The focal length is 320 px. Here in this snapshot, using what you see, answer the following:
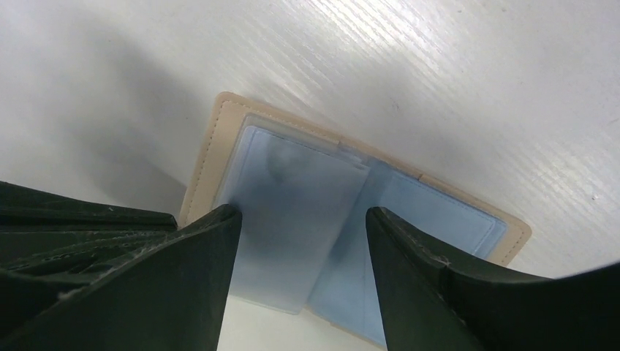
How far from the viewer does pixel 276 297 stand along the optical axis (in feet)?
0.573

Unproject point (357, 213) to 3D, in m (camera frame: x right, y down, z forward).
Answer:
(0.025, 0.020, 0.158)

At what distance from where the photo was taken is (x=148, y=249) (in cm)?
8.9

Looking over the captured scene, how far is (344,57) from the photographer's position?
5.73 inches

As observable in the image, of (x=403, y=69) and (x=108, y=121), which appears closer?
(x=403, y=69)

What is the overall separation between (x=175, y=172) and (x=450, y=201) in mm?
150

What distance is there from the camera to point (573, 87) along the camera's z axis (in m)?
0.131

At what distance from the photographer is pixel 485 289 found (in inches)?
2.05

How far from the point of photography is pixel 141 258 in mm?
78

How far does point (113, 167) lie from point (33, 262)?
0.101m

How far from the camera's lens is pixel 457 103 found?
0.142 metres

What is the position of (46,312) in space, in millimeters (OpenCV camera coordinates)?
(-37, 20, 44)

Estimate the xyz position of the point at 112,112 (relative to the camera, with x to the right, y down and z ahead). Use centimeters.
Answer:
(-11.2, -3.5, 17.9)

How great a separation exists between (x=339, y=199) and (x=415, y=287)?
7.0 centimetres

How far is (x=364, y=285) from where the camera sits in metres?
0.171

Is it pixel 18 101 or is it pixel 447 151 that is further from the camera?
pixel 18 101

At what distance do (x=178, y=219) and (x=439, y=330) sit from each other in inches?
5.68

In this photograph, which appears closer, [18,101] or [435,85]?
[435,85]

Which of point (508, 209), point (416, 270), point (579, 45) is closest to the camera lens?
point (416, 270)

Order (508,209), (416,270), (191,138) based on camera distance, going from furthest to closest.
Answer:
(191,138) → (508,209) → (416,270)

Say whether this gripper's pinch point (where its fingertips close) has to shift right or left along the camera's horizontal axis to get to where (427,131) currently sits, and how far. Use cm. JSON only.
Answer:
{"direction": "right", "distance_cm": 5.9}

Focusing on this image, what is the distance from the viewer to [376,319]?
0.179 m

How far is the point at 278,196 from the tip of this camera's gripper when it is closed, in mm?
14

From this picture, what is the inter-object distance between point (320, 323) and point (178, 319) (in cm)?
13.1

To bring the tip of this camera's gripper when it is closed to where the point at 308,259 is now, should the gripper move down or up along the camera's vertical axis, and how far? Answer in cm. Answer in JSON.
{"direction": "down", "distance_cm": 2.7}

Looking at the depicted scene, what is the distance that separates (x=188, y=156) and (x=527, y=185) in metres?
0.173

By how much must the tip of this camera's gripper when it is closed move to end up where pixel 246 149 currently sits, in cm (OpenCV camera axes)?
(-2.5, -2.9, -0.7)
